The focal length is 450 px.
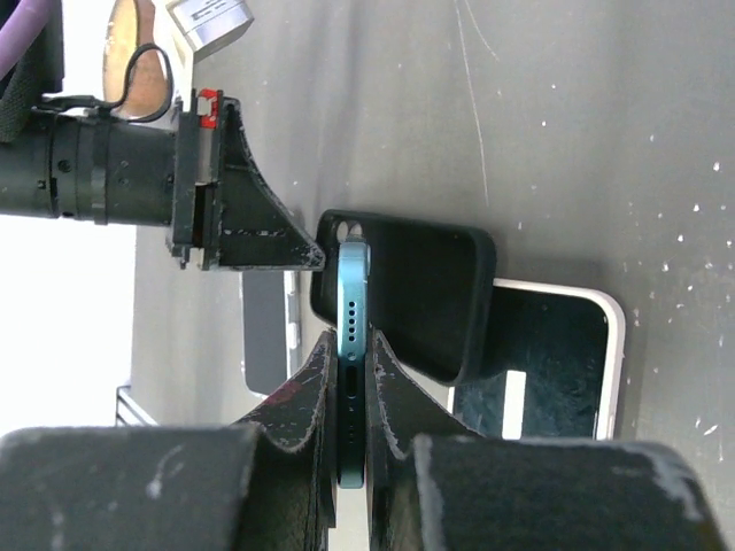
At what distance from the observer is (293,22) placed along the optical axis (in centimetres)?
36.1

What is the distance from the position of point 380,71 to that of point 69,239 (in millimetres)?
558

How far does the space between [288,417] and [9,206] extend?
228 millimetres

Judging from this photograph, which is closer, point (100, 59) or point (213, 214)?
point (213, 214)

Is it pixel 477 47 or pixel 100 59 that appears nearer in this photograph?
pixel 477 47

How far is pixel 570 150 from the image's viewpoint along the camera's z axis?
0.198 meters

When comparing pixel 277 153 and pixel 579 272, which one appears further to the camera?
pixel 277 153

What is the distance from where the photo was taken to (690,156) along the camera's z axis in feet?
0.541

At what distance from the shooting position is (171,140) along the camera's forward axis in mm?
245

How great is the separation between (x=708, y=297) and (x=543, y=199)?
7.6cm

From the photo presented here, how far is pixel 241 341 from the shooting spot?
0.412 metres

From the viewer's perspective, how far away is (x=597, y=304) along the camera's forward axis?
0.582 ft

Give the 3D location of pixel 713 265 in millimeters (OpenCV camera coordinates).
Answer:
(124, -5, 159)

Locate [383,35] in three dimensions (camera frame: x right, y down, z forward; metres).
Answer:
(0.010, -0.156, 0.285)

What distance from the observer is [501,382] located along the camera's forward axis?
0.681 feet

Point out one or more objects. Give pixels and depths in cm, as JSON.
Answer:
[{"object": "blue phone", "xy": [354, 326], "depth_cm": 12.0}, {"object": "black case", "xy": [427, 297], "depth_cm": 23.7}]

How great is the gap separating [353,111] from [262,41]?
15.7 cm

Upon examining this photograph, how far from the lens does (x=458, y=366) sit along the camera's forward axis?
0.220 meters
